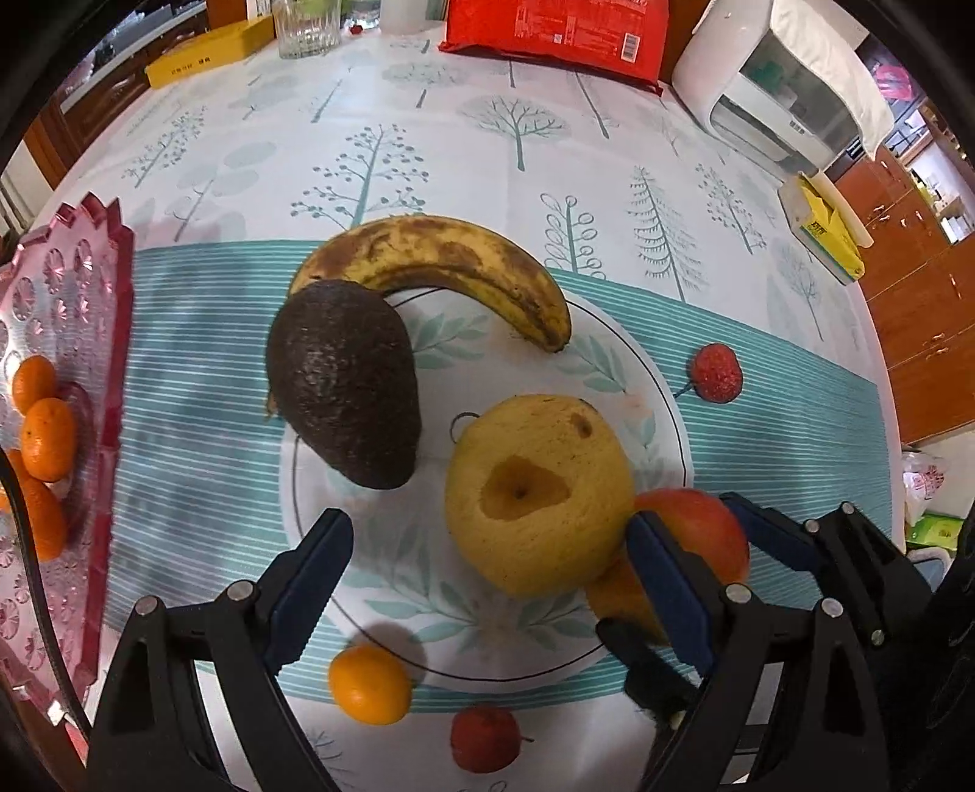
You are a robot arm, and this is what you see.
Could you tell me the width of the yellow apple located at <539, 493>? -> 6.2 centimeters
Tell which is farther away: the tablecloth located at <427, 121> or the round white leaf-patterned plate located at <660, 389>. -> the tablecloth
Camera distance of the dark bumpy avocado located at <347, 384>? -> 11.5 centimeters
